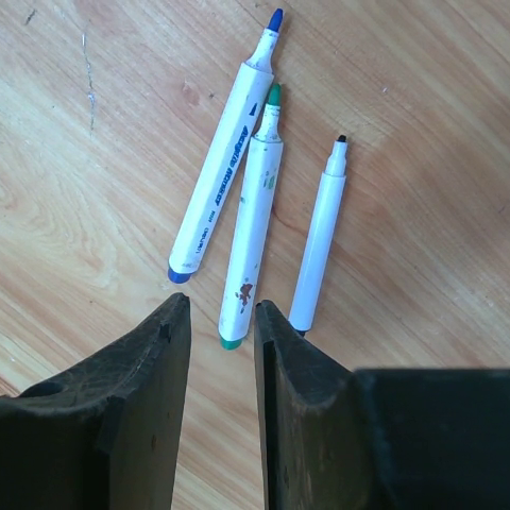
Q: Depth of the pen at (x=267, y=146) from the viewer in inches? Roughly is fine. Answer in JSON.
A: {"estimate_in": 7}
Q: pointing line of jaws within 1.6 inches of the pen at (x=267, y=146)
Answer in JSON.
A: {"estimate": true}
